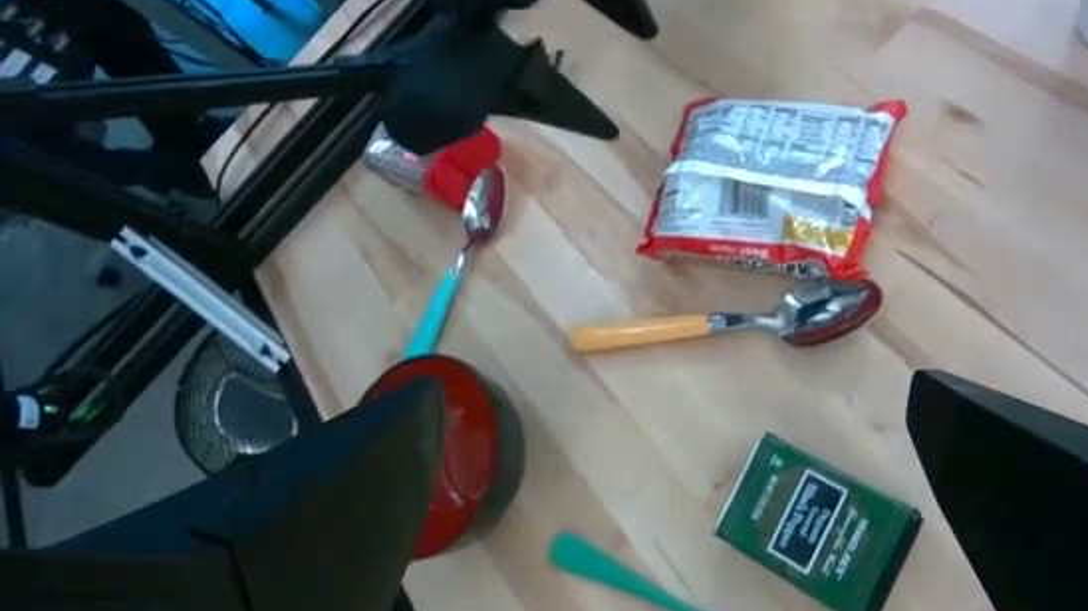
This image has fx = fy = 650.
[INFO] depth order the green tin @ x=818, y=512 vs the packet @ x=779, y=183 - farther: the packet
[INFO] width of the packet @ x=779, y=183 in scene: 0.119 m
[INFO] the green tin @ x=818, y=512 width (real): 0.056 m
